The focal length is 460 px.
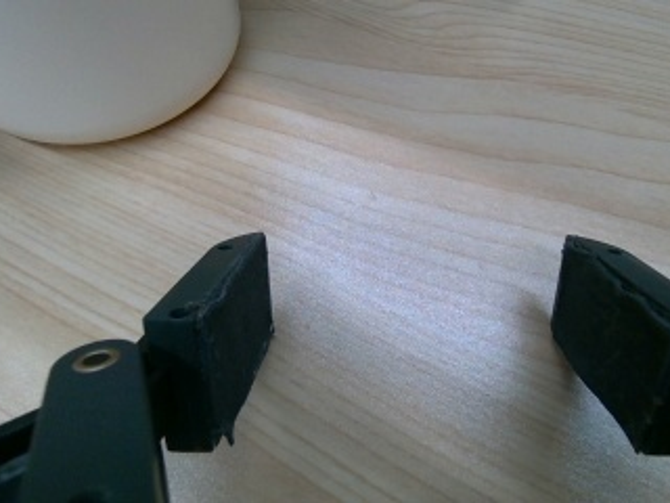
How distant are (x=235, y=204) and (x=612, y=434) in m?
0.106

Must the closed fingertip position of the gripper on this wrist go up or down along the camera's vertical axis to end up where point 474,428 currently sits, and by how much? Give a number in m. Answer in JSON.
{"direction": "down", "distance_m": 0.029}

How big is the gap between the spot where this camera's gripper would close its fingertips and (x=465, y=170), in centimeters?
3.9

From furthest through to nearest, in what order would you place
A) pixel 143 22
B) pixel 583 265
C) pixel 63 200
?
pixel 63 200, pixel 143 22, pixel 583 265

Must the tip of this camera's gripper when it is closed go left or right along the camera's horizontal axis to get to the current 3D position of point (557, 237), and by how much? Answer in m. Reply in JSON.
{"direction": "right", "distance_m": 0.039}

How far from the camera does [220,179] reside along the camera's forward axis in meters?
0.130

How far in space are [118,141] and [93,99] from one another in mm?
21

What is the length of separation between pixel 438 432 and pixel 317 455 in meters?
0.026

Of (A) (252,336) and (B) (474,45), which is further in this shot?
(B) (474,45)

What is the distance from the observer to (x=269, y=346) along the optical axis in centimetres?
10.3

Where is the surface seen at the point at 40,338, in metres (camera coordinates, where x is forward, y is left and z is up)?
(0.111, 0.068, -0.020)

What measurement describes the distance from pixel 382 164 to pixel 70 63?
3.11 inches

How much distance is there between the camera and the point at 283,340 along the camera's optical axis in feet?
0.350

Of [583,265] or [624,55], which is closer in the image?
[583,265]

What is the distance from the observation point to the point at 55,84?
0.373 ft

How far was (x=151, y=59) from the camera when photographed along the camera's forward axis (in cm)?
11.8

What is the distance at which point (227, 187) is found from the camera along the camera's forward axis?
0.128m

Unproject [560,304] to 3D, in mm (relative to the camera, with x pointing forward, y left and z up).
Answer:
(89, -46, -11)

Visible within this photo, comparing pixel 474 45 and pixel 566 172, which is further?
pixel 474 45

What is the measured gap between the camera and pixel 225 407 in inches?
2.80

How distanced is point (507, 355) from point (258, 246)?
60 millimetres

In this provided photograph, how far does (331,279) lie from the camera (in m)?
0.113

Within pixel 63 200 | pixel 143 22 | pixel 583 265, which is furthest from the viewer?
pixel 63 200

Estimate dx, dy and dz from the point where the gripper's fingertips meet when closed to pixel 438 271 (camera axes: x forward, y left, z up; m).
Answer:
(0.001, -0.007, 0.004)

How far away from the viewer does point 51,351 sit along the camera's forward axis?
110mm

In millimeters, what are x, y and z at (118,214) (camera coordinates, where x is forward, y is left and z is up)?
(126, 57, 10)

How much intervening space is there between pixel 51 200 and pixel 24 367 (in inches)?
1.83
